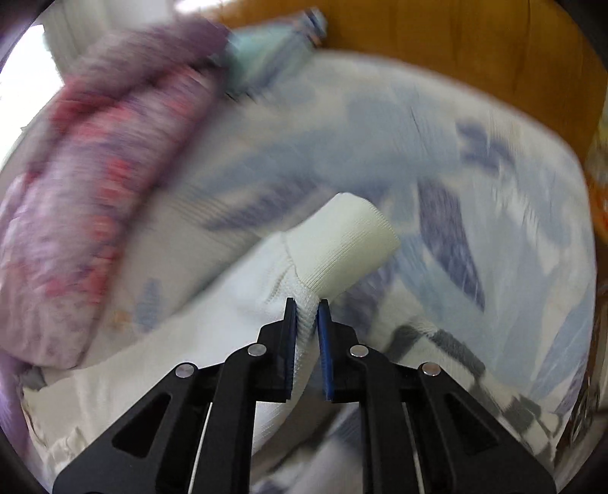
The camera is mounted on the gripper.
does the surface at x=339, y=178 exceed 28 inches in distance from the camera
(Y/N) N
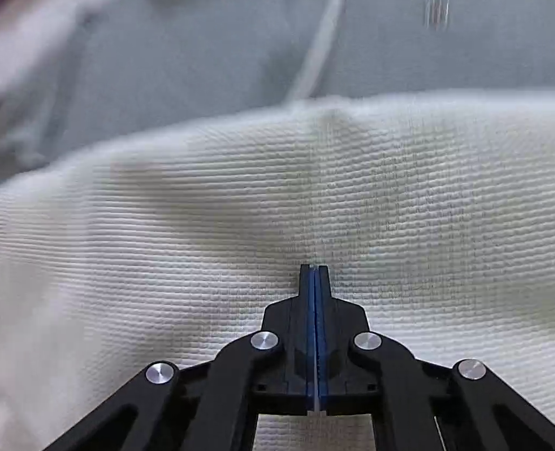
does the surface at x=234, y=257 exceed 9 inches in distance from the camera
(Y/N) N
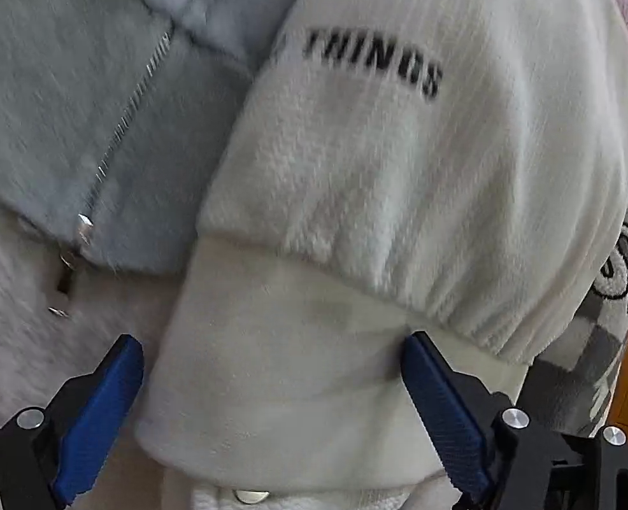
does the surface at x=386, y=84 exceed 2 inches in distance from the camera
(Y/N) Y
